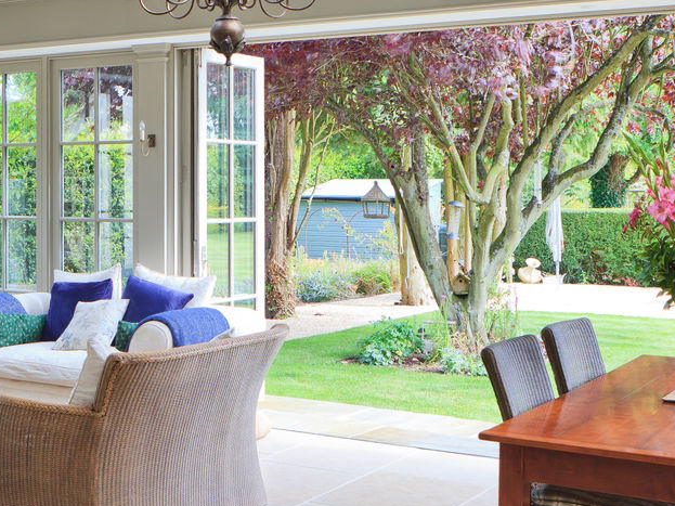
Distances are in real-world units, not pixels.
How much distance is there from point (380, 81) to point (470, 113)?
739 mm

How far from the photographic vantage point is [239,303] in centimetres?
690

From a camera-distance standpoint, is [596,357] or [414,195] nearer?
[596,357]

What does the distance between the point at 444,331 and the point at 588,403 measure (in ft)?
19.1

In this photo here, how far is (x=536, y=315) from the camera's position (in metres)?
10.8

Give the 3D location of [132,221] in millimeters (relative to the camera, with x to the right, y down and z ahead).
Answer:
(-1229, -184, 6753)

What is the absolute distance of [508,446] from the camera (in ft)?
10.5

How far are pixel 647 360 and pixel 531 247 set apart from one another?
7.71 m

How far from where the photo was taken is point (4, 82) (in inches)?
286

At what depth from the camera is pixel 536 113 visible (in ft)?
28.9

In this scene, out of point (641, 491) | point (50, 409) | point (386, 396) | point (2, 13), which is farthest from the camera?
point (386, 396)

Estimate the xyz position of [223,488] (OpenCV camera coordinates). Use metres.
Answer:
(-0.45, 0.91, 4.52)

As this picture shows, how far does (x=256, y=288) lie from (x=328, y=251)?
613 centimetres

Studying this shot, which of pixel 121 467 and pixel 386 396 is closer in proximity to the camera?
pixel 121 467

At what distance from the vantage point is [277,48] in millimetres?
9146

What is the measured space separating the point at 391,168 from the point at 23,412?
5576 mm

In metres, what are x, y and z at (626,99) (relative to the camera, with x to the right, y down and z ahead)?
(1.96, -1.07, 8.17)

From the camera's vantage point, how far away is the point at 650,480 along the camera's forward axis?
3018mm

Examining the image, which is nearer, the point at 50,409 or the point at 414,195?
the point at 50,409

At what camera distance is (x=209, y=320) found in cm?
510

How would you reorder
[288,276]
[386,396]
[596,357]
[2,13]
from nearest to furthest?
1. [596,357]
2. [2,13]
3. [386,396]
4. [288,276]

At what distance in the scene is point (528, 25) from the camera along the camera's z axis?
771 centimetres

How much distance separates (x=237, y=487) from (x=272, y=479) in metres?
0.76
